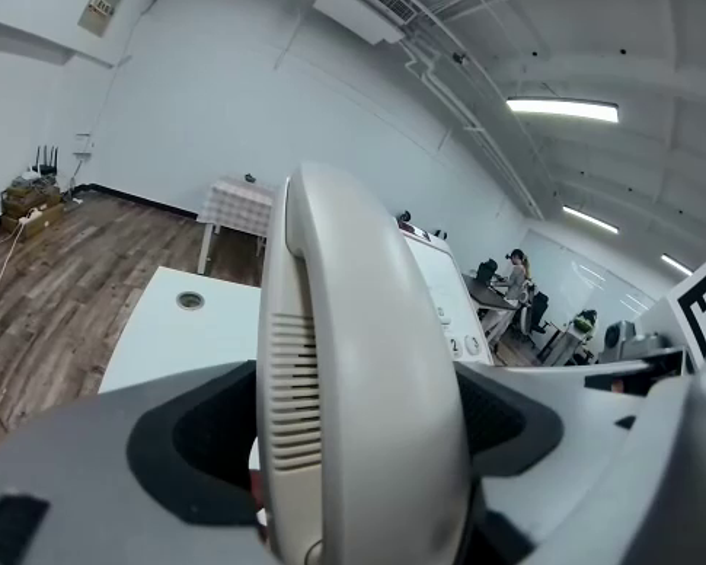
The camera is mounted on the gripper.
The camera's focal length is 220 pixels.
Please verify whether the lens is less than 2m from the surface at (469, 200).
No
Please verify whether the lens is less than 6m from the surface at (430, 155).
Yes
Please verify whether the lens is less than 3m from the surface at (313, 120).
Yes
Please verify whether the lens is less than 1m from the surface at (405, 99).
No
